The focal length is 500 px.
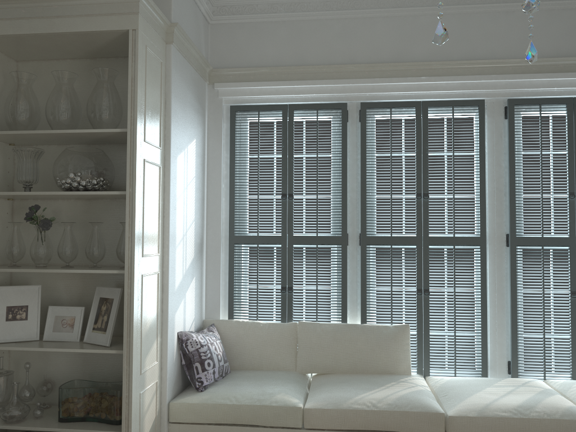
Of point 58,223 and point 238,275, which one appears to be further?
point 238,275

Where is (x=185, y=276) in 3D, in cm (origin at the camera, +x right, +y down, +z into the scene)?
(-66, 39, 321)

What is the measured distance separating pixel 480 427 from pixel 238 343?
1616 millimetres

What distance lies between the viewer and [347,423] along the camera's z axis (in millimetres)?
2771

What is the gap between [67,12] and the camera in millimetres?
2597

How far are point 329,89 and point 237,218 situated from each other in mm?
1164

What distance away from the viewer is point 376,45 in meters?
3.62

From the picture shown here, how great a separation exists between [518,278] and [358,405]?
1.48 m

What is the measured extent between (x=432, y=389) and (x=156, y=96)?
248 cm

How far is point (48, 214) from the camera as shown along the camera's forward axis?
9.76 feet

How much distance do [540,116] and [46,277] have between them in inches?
133

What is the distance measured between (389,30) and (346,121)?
73 cm

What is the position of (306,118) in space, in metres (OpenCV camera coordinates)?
(0.13, -0.71, 3.63)

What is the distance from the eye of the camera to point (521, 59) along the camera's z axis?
3.46 meters

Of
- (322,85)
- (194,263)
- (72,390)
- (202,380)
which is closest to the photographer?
(72,390)

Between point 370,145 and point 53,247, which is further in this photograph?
point 370,145

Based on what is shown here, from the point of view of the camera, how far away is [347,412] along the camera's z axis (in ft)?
9.11

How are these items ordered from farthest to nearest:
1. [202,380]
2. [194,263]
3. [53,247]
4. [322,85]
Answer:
[322,85], [194,263], [202,380], [53,247]

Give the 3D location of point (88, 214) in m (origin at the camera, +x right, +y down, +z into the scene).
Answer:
(-1.18, -0.01, 2.95)

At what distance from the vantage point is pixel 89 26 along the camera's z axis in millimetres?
2584

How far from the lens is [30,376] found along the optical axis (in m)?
2.94

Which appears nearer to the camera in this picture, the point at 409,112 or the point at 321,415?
the point at 321,415

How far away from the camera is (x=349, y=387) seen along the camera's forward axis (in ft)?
10.1
